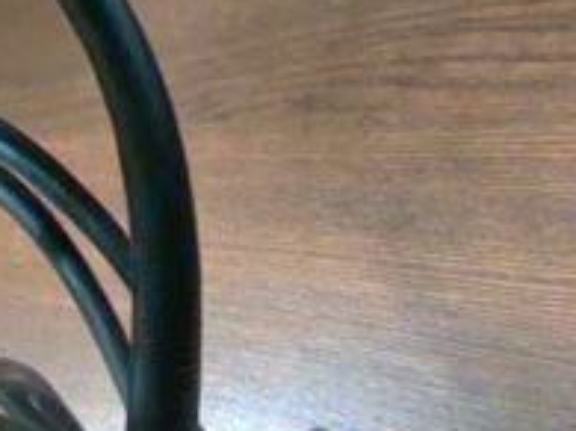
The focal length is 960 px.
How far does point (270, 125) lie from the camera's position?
44.6 cm

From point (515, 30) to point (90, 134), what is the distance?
26.5 cm

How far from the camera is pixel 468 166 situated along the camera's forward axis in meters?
0.38

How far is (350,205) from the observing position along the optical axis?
412 millimetres

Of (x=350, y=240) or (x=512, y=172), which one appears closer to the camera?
(x=512, y=172)

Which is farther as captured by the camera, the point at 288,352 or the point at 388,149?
the point at 288,352

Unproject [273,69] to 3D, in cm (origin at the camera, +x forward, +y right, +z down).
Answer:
(44.8, -0.8, -6.9)

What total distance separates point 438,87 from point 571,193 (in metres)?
0.07

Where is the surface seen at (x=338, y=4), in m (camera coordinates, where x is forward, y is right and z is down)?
(0.425, 0.021, -0.094)

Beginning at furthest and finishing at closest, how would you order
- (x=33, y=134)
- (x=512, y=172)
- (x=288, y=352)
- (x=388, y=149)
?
(x=33, y=134)
(x=288, y=352)
(x=388, y=149)
(x=512, y=172)

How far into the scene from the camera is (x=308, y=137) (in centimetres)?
43.0

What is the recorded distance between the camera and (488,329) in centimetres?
36.5

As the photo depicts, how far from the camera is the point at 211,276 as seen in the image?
0.46 m

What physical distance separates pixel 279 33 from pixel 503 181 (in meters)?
0.14

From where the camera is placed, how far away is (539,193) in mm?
356

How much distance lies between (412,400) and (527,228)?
8.1 centimetres

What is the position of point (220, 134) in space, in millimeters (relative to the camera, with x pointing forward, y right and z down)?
(469, -34, -40)

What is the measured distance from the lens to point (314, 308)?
1.379 ft

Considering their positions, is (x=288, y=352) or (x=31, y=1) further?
(x=31, y=1)

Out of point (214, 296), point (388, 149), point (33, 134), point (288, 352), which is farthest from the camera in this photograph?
point (33, 134)

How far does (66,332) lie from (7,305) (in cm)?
6.5

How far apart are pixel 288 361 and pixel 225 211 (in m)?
0.08

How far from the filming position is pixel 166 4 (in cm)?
50.5
